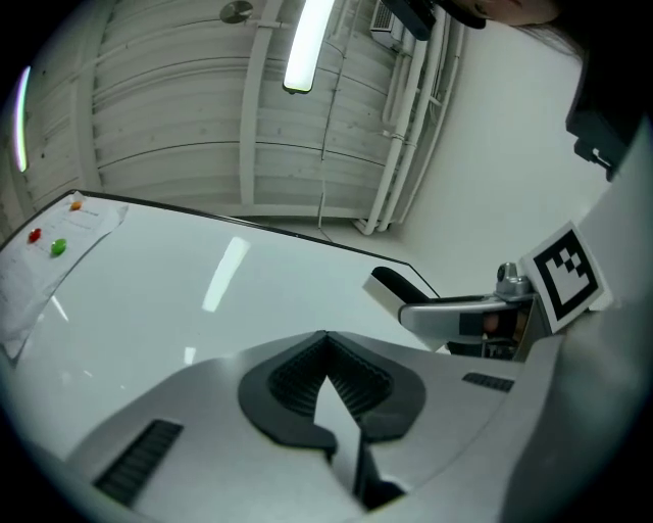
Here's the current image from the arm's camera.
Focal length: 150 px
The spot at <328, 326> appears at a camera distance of 20.4 cm.
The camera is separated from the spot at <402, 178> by 130.3 cm.
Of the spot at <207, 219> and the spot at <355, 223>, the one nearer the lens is the spot at <207, 219>.
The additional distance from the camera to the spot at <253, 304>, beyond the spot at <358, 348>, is 10.0 cm.
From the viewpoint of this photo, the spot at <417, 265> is 139.7 cm away.
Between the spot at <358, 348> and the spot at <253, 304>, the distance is 14.8 cm.
